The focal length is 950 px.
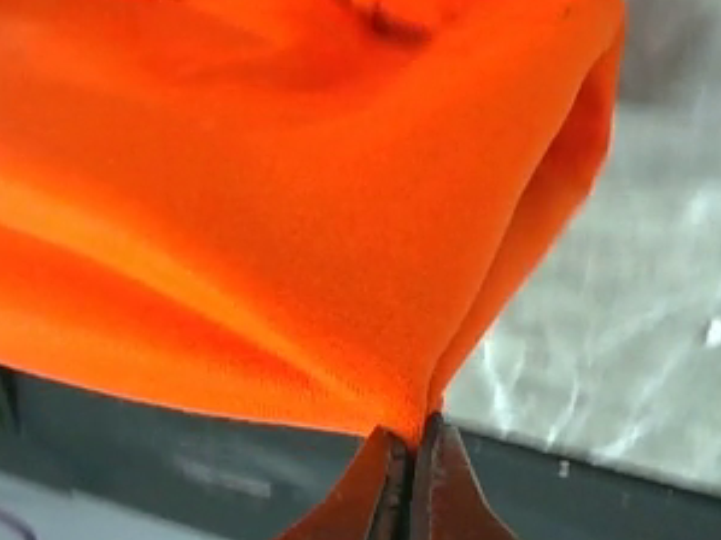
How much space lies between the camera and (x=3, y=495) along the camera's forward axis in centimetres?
57.8

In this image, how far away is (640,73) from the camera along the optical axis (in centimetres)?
27.9

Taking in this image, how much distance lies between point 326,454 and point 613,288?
168 mm

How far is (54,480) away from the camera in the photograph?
1.774 feet

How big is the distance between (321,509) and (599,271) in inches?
9.19

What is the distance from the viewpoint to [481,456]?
39.1 centimetres

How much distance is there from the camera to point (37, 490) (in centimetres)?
55.7

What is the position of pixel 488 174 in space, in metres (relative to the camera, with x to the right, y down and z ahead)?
(0.027, -0.019, 0.196)

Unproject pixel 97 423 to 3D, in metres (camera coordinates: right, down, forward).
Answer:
(-0.133, 0.078, 0.492)

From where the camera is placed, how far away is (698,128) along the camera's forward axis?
279 millimetres

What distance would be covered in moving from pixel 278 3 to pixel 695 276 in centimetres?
16.0

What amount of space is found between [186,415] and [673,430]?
0.752ft

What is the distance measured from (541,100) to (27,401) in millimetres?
374

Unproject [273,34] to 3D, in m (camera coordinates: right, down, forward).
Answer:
(-0.026, -0.072, 0.301)

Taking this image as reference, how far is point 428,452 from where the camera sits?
0.415 feet

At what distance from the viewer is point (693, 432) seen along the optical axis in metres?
0.339

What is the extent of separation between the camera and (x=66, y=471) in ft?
1.739
